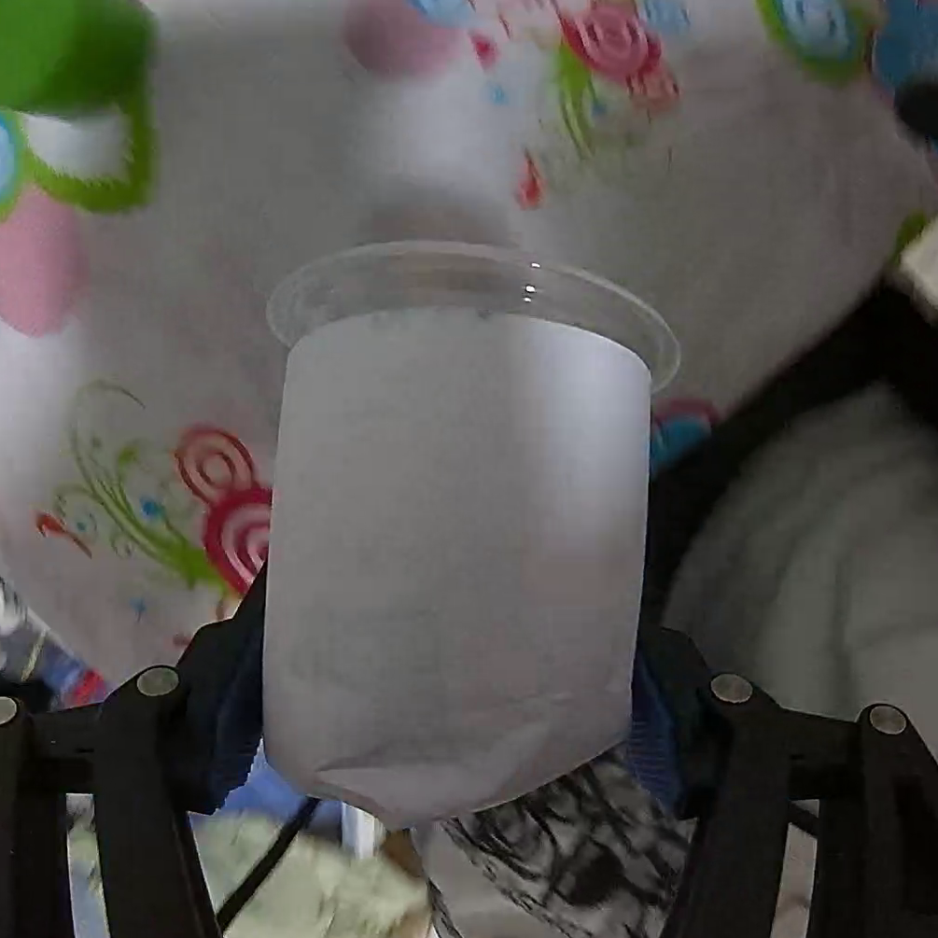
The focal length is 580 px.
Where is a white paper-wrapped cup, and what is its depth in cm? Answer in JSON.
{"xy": [466, 438], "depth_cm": 7.6}
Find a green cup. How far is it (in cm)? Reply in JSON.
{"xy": [56, 42], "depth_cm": 11.1}
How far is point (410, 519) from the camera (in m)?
0.075
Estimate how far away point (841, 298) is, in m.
0.175
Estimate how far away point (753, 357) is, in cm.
18.5
